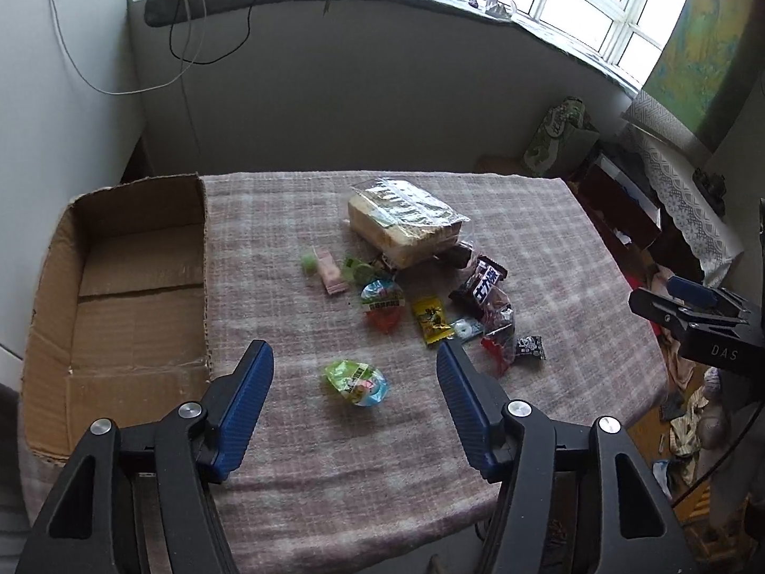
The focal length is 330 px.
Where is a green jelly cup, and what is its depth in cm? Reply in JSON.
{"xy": [358, 382], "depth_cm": 23.8}
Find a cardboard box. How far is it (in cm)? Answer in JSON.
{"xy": [125, 291], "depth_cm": 25.8}
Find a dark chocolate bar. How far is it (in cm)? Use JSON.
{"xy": [482, 280], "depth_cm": 32.1}
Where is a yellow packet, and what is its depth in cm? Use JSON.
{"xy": [432, 320], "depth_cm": 29.6}
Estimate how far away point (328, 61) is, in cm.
60.8
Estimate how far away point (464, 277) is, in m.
0.344
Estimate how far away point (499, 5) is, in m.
0.596
